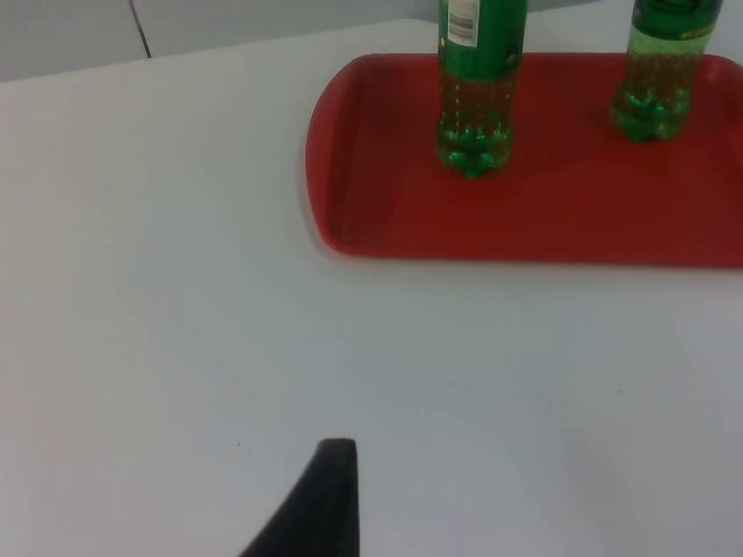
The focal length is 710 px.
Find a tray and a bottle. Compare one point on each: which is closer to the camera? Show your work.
Tray: pixel (582, 194), depth ≈ 55.8 cm
Bottle: pixel (481, 31), depth ≈ 47.7 cm
Comparison: 47.7 < 55.8
Closer to the camera: bottle
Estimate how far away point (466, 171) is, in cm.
57.3
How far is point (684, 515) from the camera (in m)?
0.397
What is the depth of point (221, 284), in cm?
52.0
